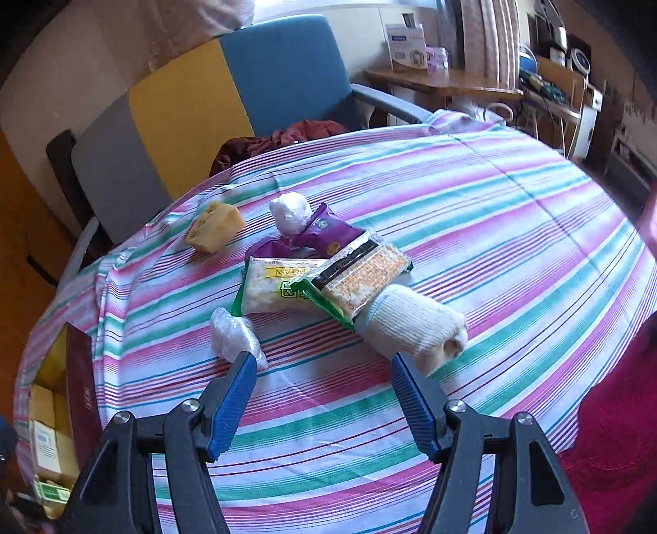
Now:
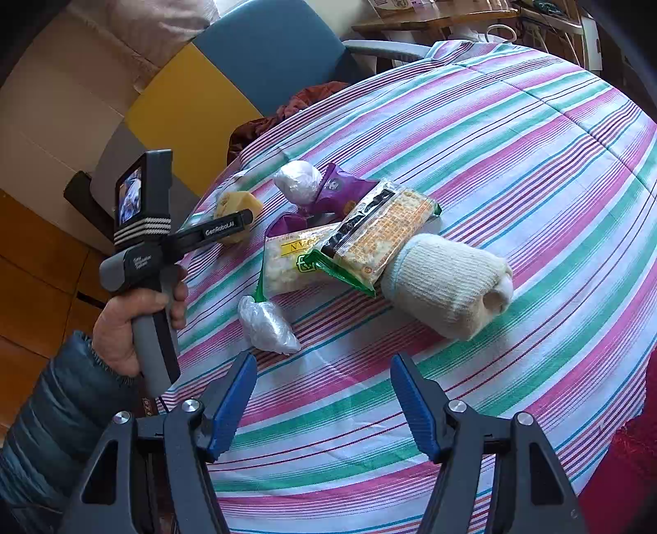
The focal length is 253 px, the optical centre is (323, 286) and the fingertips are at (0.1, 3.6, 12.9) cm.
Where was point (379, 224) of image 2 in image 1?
[363, 269]
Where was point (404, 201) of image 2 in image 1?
[385, 254]
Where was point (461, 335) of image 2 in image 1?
[423, 372]
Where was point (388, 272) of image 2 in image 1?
[365, 311]
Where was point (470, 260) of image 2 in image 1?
[437, 312]
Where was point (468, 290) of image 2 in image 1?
[433, 336]
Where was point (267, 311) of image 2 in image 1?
[245, 326]
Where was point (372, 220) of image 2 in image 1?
[357, 264]
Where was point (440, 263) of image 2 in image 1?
[412, 311]
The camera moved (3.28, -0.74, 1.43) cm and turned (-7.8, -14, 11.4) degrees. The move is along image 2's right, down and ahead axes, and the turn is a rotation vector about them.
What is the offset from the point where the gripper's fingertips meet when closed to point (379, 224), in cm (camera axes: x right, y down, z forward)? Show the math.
Match in image 1: (363, 269)
Lens distortion: small
With the camera's turn undone = (363, 269) rotated by (7.8, 14, -11.4) degrees = (423, 217)
Parallax in x = 423 - 379 = 44 px
Pixels from centre = 423 - 323 = 100 px
Depth = (focal length * move right - pixels from centre * move ahead) / parallax = (253 * 3.28 - 100 * 1.43) / 44 = (829.84 - 143) / 44 = 686.84 / 44 = 15.6 cm
Right of the camera ~ 3.6 cm
Down from the camera ~ -4.0 cm
From the fingertips = (right, down, depth) - fingertips = (3.6, -4.0, 15.6) - (0.1, 3.6, 12.9) = (3.5, -7.6, 2.7) cm
Would closing now pinch that exact spot? no
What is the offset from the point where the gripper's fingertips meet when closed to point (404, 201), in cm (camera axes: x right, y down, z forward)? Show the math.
Match in image 1: (385, 254)
Lens distortion: too large to triangulate
Depth by eye ~ 17.5 cm
Right of the camera ~ 6.1 cm
Down from the camera ~ -6.3 cm
From the fingertips = (right, down, depth) - fingertips = (6.1, -6.3, 17.5) - (0.1, 3.6, 12.9) = (6.0, -9.9, 4.6) cm
Would closing now pinch that exact spot? no
